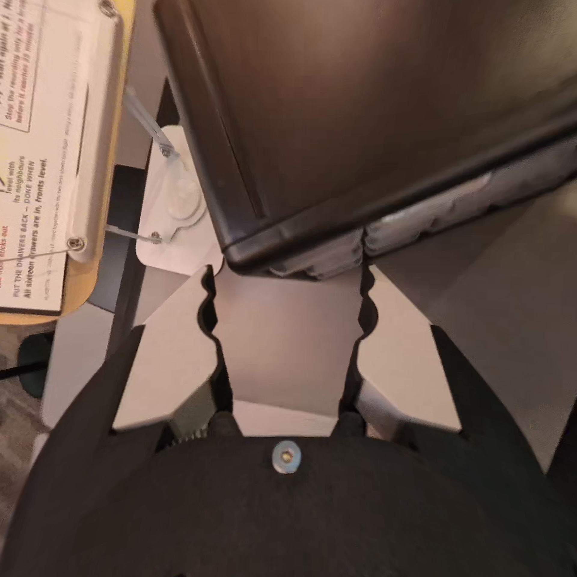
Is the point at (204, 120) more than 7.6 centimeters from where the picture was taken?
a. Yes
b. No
a
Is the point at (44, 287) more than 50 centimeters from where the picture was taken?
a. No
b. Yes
a
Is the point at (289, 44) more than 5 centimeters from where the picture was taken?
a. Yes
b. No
a
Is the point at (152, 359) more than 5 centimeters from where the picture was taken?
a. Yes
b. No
a
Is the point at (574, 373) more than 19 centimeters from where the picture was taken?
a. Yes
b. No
a
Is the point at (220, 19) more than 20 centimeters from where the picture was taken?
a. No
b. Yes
a
